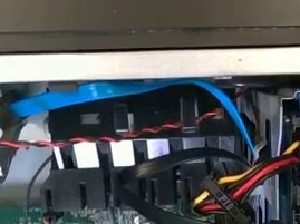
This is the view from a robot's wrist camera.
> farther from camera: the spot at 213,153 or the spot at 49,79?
the spot at 213,153
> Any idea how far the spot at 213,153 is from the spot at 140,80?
approx. 6.7 centimeters
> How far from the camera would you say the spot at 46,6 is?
approx. 17.7 centimeters
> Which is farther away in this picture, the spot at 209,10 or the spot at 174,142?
the spot at 174,142
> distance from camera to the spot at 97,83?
approx. 18.5 centimeters
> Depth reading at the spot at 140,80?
approx. 19.1 centimeters
